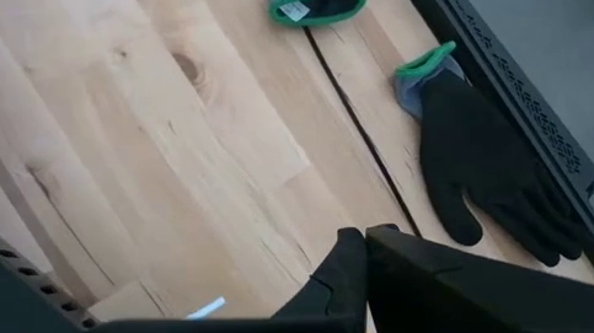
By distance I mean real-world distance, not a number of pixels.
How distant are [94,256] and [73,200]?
37mm

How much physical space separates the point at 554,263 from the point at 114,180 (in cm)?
35.1

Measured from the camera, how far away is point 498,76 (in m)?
0.356

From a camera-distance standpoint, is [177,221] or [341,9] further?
[341,9]

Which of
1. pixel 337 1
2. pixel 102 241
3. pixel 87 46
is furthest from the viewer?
pixel 337 1

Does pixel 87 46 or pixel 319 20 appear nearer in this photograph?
pixel 87 46

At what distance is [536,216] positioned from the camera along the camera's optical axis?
1.075 ft

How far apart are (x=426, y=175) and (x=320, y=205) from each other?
9.6 cm

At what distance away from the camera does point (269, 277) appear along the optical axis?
0.910 feet

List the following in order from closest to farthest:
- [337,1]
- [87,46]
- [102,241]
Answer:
1. [102,241]
2. [87,46]
3. [337,1]

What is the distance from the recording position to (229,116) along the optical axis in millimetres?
298

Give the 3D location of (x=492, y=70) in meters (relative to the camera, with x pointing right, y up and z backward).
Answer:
(0.181, 0.089, -0.357)

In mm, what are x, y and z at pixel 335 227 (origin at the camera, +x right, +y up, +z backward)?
(29, -46, -299)

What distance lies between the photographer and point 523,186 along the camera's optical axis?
333 millimetres

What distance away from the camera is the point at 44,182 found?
0.842 ft

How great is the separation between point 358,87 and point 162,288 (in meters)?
0.212

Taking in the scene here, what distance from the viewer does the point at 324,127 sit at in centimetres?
31.7

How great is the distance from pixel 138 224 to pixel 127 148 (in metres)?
0.052

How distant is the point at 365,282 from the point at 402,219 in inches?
9.93

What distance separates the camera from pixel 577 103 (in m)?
1.618

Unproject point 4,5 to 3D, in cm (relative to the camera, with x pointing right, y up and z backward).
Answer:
(-19.2, 10.6, -27.6)

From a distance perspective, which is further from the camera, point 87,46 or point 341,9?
point 341,9

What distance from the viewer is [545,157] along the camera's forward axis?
34.8 cm
